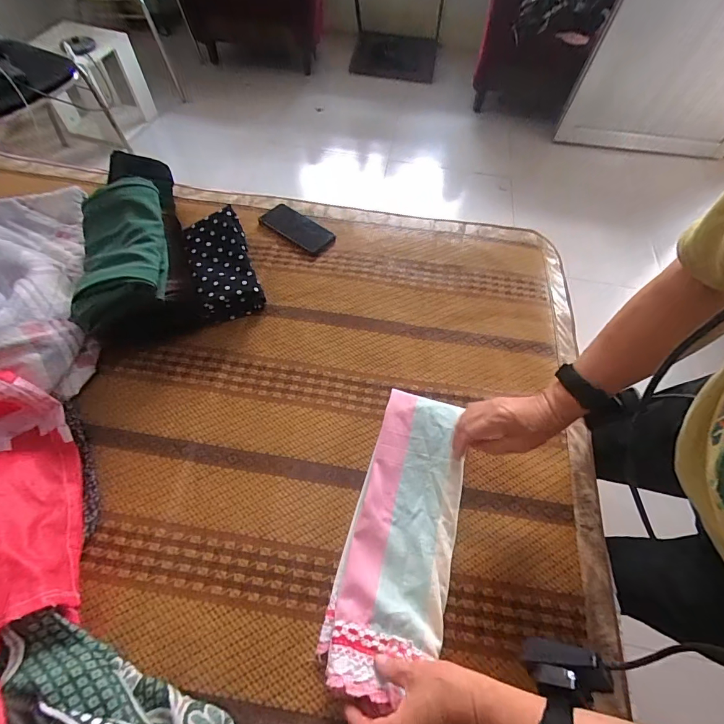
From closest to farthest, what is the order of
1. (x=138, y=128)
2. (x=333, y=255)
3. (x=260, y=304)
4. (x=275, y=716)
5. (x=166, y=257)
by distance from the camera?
(x=275, y=716)
(x=166, y=257)
(x=260, y=304)
(x=333, y=255)
(x=138, y=128)

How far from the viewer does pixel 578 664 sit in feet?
1.059

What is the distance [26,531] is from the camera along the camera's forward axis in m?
0.449

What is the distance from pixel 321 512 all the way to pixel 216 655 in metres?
0.198

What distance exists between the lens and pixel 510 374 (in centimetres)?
65.1

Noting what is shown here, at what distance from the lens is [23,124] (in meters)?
1.721

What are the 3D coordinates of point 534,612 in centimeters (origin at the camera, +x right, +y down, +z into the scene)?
(22.0, 32.0, 47.4)

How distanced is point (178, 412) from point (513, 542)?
1.765 ft

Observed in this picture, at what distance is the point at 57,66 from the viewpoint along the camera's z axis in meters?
1.319

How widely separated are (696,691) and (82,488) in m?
1.103

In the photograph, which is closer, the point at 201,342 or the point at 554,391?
the point at 554,391

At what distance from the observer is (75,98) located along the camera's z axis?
4.961ft

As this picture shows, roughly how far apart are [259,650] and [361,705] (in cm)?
13.5

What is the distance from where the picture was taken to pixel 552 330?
2.332ft

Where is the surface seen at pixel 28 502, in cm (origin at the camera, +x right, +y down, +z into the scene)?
(-42.6, 18.0, 47.5)

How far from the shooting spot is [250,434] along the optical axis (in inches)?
23.01

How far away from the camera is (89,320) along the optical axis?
54.5 centimetres

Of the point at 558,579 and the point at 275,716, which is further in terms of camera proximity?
the point at 558,579

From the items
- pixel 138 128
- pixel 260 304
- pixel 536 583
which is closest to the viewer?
pixel 536 583

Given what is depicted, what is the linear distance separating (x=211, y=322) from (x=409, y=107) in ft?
7.866

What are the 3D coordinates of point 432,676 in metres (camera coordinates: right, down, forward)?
(0.069, 0.308, 0.365)

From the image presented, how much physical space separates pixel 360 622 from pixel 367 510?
12.6 cm

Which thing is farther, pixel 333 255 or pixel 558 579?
pixel 333 255
